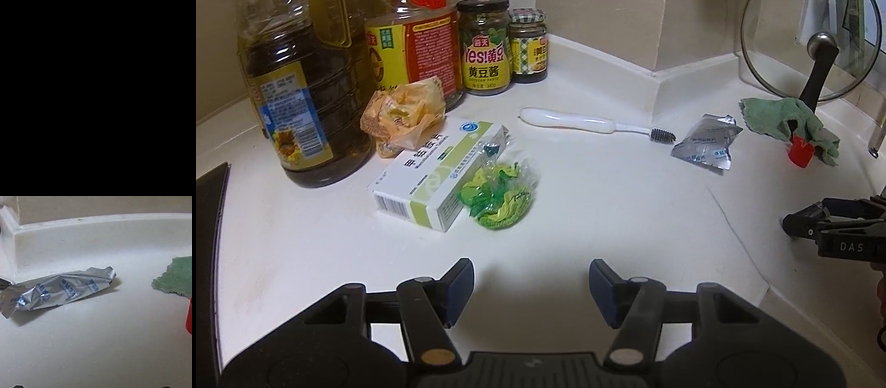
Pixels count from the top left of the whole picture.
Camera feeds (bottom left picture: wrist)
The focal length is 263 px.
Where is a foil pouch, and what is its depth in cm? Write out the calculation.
Position in the image: (55, 294)
Edges: (50, 275), (58, 305)
Size in the image = sqrt((58 - 50)^2 + (305 - 275)^2) = 31 px
True size: about 3.1 cm
Distance = focal length * true size / size in the image = 263 * 3.1 / 31 = 26.3 cm
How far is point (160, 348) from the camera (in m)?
0.21
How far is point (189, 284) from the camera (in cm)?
28.6
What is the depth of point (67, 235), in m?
0.32
